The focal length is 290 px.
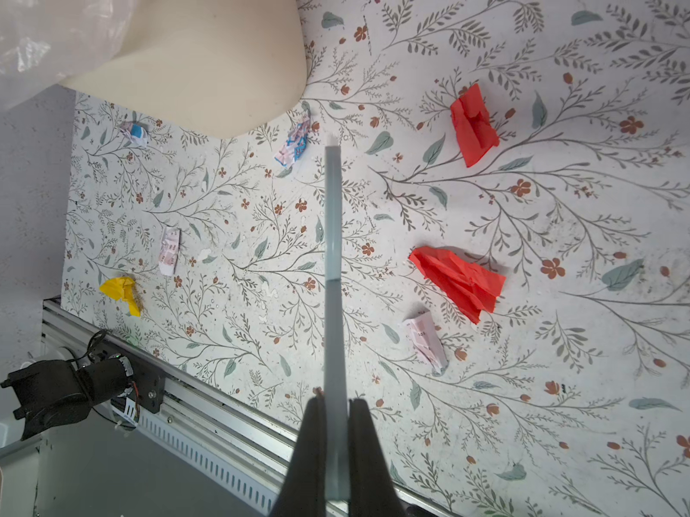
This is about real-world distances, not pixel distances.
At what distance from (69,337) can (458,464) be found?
2.506 ft

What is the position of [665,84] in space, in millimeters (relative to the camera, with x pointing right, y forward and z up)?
(261, 239, 133)

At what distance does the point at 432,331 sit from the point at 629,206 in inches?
7.73

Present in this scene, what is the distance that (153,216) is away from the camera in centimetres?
48.7

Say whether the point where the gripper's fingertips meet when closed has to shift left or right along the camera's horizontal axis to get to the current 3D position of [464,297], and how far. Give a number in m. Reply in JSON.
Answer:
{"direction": "right", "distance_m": 0.124}

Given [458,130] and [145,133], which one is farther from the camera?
[145,133]

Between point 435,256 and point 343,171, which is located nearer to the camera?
point 435,256

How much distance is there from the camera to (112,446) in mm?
554

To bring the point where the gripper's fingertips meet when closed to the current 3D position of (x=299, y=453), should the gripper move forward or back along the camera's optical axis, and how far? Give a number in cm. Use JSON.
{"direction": "back", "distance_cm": 2.5}

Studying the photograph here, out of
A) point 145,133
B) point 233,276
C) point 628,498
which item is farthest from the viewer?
point 145,133

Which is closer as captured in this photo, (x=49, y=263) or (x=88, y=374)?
(x=88, y=374)

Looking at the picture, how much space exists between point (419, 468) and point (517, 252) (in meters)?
0.24

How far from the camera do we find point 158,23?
200mm

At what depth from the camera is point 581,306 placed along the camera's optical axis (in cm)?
26.6

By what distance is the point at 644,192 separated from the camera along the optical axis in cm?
24.7

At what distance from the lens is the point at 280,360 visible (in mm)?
395

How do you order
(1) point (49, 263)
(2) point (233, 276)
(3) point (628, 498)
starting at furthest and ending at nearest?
(1) point (49, 263), (2) point (233, 276), (3) point (628, 498)

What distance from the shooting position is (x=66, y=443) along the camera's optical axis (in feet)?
2.04

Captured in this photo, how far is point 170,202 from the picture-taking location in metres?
0.47

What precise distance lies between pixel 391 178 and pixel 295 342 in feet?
0.76

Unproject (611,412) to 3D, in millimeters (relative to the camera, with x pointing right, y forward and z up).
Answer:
(233, 261, -126)

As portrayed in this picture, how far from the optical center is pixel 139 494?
526 mm

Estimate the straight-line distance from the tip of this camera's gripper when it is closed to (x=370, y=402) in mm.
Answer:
278

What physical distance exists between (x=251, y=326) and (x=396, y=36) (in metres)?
0.39

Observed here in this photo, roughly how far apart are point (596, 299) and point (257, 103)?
38.9 centimetres

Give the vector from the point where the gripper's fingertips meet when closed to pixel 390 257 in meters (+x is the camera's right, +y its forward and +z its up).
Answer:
(0.055, 0.237, 0.049)

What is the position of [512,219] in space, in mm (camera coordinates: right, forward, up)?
(162, 284, 35)
